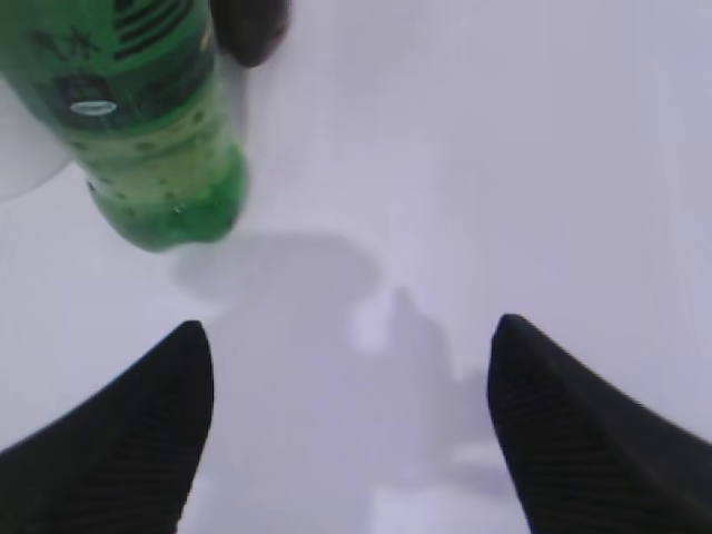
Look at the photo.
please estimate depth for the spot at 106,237 The spot at 106,237 sits about 0.185 m away.
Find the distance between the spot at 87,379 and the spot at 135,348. My estimate is 0.017 m.
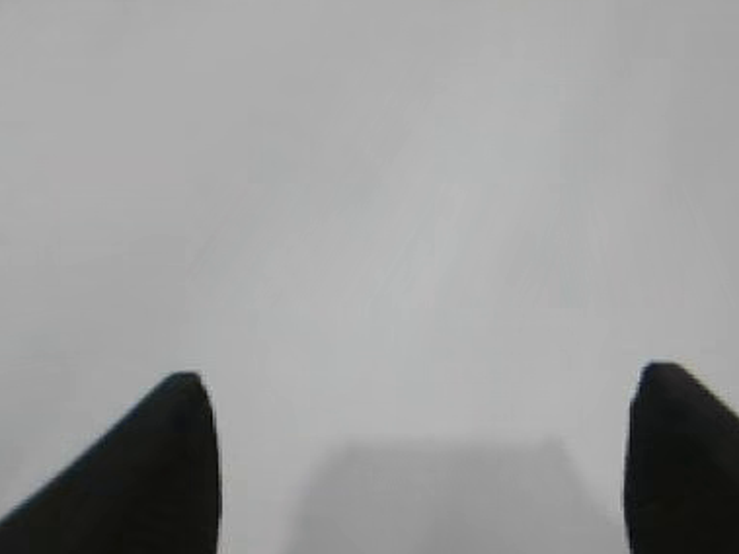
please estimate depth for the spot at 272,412 The spot at 272,412 sits about 0.269 m away.
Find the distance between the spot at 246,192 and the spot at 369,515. My estimate is 0.114 m.
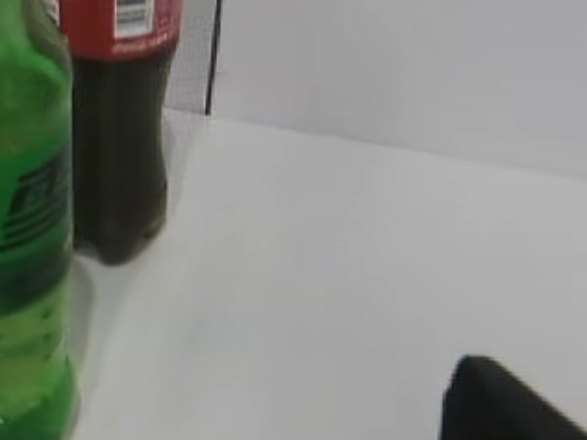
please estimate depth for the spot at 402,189 The spot at 402,189 sits about 0.442 m away.
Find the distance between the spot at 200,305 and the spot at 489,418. My estimate is 0.265 m.
